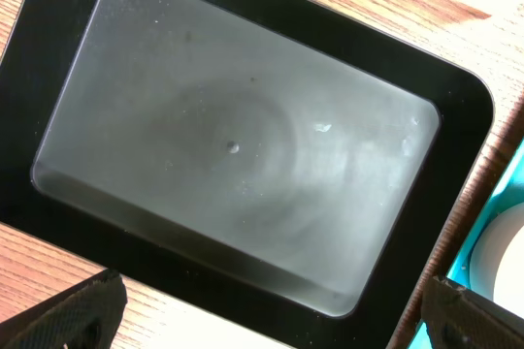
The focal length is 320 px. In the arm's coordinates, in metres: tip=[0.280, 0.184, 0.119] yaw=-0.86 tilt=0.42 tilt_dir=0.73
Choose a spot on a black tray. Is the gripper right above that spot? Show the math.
Black tray: at (180, 261)
Going straight down, the gripper lands at: (275, 216)
Gap right in the picture: about -0.066 m
Gap up in the picture: about -0.031 m
Picture right, in the arm's axes = (cos(yaw), sin(yaw)) = (cos(-0.86), sin(-0.86)) = (0.652, -0.758)
Picture up, in the arm's axes = (-sin(yaw), cos(yaw)) = (0.758, 0.652)
Move = gap right * picture right + gap up * picture up = -0.066 * (0.652, -0.758) + (-0.031) * (0.758, 0.652) = (-0.067, 0.030) m
Target = tip + move = (0.280, 0.184) + (-0.067, 0.030) = (0.213, 0.214) m
Length of the move = sqrt((-0.067)^2 + 0.030^2) = 0.073 m
Lined up (within 0.02 m)? 0.073 >= 0.02, so no
